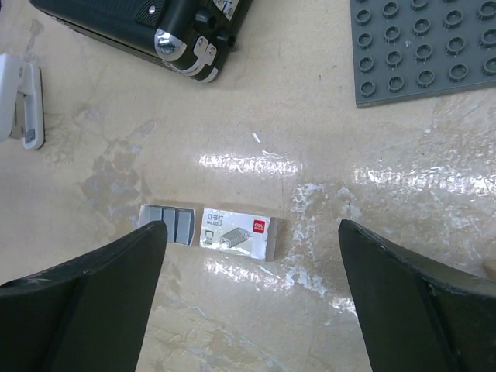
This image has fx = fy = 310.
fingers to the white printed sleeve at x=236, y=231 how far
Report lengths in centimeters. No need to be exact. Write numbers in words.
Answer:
Seven centimetres.
